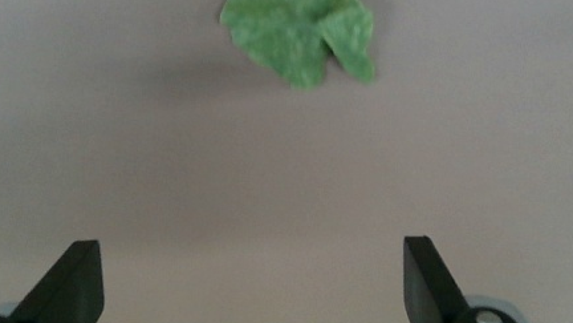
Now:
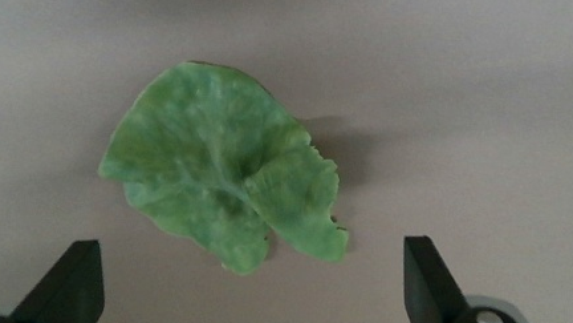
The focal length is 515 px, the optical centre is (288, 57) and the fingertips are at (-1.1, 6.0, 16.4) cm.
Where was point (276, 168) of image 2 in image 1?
[335, 17]
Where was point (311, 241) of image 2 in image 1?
[353, 66]
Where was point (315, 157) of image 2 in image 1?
[360, 11]
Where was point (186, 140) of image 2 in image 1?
out of view
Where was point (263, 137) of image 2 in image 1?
out of view
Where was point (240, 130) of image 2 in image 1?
out of view
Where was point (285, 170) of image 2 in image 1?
[341, 18]
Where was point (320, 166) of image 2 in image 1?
[363, 17]
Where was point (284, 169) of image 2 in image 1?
[340, 17]
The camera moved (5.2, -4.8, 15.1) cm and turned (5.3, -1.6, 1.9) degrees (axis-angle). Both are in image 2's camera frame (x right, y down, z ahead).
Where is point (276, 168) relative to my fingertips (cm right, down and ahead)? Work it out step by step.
Match in image 1: (335, 17)
Lens distortion: small
Without the rotation = (335, 17) rotated by (-5.3, 1.6, -1.9) degrees = (349, 63)
Disparity in y = 63 - 168 = -105 px
Pixels from centre = 63 - 57 = 6 px
Depth = (focal length * move down - pixels from centre * move ahead) / disparity = (515 * (-4.8) - 6 * 15.1) / (-105) = (-2472 - 90.6) / (-105) = -2562.6 / (-105) = 24.4 cm
Right of the camera = (x - centre x) * depth / focal length = (276 - 288) * 24.4 / 515 = -0.6 cm
Down from the camera = (y - centre y) * depth / focal length = (168 - 57) * 24.4 / 515 = 5.3 cm
Offset = (right, down, depth) - fingertips = (-0.6, 5.3, 24.4) - (-1.1, 6.0, 16.4) = (0.5, -0.7, 8.0) cm
If I closed now, would that point be between the fingertips? no
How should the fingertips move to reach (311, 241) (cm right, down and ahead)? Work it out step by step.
Match in image 1: (353, 66)
Lens distortion: small
Without the rotation = (353, 66) rotated by (-5.3, 1.6, -1.9) degrees = (369, 112)
Disparity in y = 112 - 241 = -129 px
Pixels from centre = 112 - 57 = 55 px
Depth = (focal length * move down - pixels from centre * move ahead) / disparity = (515 * (-4.8) - 55 * 15.1) / (-129) = (-2472 - 830.5) / (-129) = -3302.5 / (-129) = 25.6 cm
Right of the camera = (x - centre x) * depth / focal length = (311 - 288) * 25.6 / 515 = 1.1 cm
Down from the camera = (y - centre y) * depth / focal length = (241 - 57) * 25.6 / 515 = 9.1 cm
Offset = (right, down, depth) - fingertips = (1.1, 9.1, 25.6) - (-1.1, 6.0, 16.4) = (2.2, 3.1, 9.2) cm
If I closed now, would that point be between the fingertips? no
